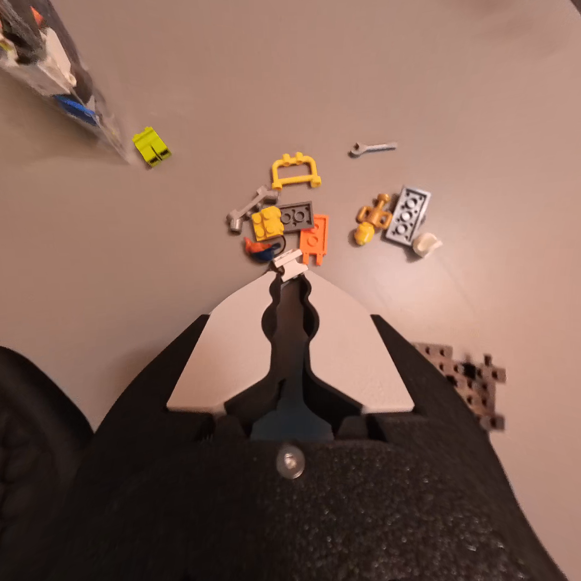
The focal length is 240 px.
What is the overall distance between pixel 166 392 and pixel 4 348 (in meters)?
0.156

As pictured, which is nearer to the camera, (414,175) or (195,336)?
(195,336)

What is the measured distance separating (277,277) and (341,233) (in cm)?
5.5

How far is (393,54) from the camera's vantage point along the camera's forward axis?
0.161 metres

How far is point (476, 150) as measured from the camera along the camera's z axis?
154 mm

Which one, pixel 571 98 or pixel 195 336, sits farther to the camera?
pixel 571 98

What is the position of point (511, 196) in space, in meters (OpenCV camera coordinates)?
(0.136, -0.058, 0.151)

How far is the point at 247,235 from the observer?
0.150 meters

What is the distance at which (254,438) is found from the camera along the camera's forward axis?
13.9cm

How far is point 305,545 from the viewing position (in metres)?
0.040

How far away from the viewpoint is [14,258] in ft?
0.495

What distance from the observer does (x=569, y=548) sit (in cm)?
13.2

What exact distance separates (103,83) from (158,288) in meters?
0.143

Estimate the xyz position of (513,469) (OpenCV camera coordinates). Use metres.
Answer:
(0.125, 0.100, 0.136)

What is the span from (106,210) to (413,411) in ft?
0.626

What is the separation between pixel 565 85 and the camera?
6.17 inches

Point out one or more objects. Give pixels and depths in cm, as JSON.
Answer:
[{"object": "orange plate", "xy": [314, 240], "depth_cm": 14.6}, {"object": "dark grey plate", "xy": [295, 217], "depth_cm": 14.2}, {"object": "dark grey studded assembly", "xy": [465, 383], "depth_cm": 13.1}, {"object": "yellow brick", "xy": [266, 222], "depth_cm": 13.9}, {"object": "light grey plate", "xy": [407, 218], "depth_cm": 14.6}]
